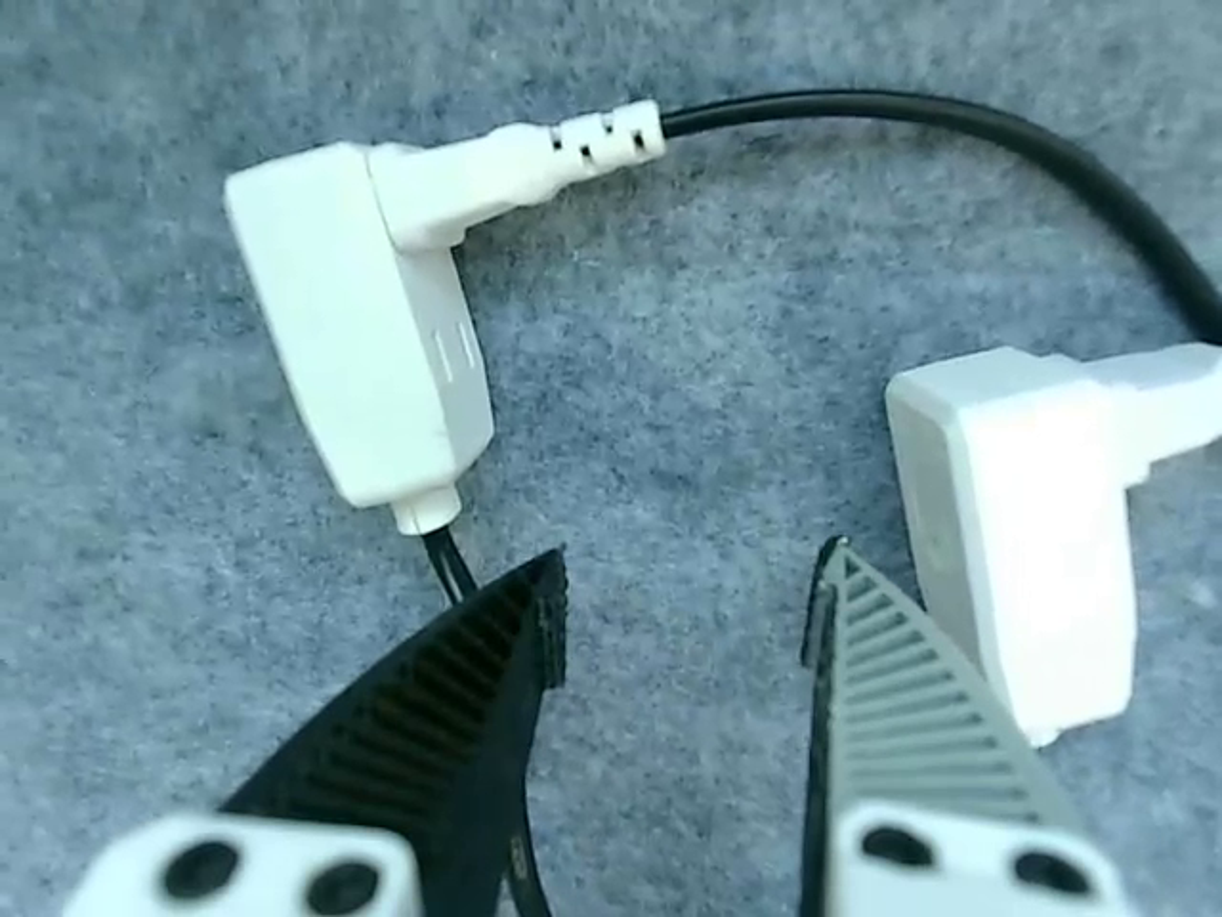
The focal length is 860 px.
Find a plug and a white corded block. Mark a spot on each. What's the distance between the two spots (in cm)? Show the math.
Plug: pixel (346, 228), depth ≈ 11.4 cm
White corded block: pixel (1020, 447), depth ≈ 10.9 cm
Offset in the image plane ≈ 9.1 cm
Depth offset = 11.4 - 10.9 = 0.5 cm
Distance = sqrt(offset in the image plane^2 + depth offset^2) = sqrt(9.1^2 + 0.5^2) = 9.1 cm
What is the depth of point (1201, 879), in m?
0.15
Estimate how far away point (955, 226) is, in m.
0.13
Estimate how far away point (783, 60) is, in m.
0.12
